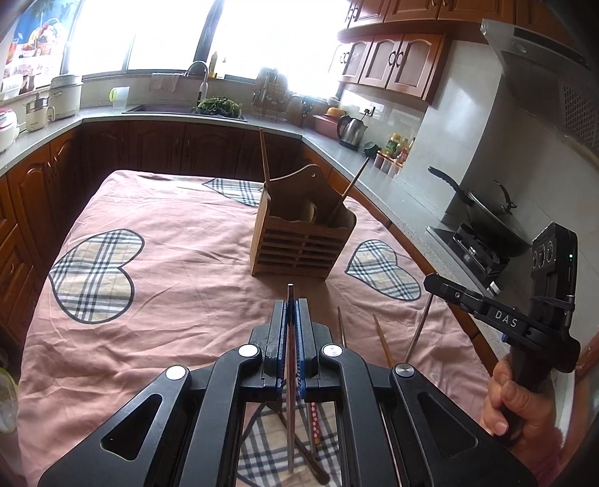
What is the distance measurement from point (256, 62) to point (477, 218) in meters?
1.951

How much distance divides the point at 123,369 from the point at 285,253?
0.957 feet

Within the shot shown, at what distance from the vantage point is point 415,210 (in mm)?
841

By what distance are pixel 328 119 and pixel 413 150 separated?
89.2 centimetres

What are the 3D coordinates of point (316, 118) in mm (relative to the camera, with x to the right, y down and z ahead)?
(149, -1000, 1694)

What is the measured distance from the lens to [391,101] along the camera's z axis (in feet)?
4.442

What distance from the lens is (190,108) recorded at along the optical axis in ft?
4.348

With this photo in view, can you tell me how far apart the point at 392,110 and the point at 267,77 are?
91.2 cm

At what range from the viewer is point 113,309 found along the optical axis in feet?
0.765

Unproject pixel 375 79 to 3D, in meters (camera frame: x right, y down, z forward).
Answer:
(0.468, -0.982, 1.109)

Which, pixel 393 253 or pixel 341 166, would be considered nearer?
pixel 393 253

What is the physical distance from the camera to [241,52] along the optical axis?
1.435 meters

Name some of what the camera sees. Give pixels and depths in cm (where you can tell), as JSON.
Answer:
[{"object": "thin metal chopstick", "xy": [289, 381]}, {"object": "pink tablecloth", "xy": [177, 300], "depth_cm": 29.1}, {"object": "sink faucet", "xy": [204, 90], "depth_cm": 131.1}, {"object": "wok", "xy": [485, 213], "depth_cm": 56.6}, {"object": "kettle", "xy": [351, 131], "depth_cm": 147.7}]

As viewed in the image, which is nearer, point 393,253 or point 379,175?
point 393,253

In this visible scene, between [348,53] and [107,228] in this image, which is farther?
[348,53]

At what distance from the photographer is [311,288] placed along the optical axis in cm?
40.6

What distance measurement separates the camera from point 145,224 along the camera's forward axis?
38.6 centimetres

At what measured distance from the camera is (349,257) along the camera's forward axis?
1.707ft
